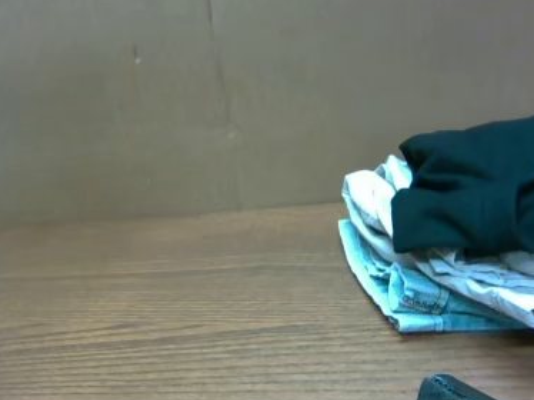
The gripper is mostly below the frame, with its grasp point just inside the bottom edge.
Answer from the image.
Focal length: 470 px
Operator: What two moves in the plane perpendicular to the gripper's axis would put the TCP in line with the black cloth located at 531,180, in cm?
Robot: Right 21.9 centimeters; down 2.6 centimeters
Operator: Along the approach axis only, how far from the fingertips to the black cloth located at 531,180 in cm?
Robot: 21.9 centimeters
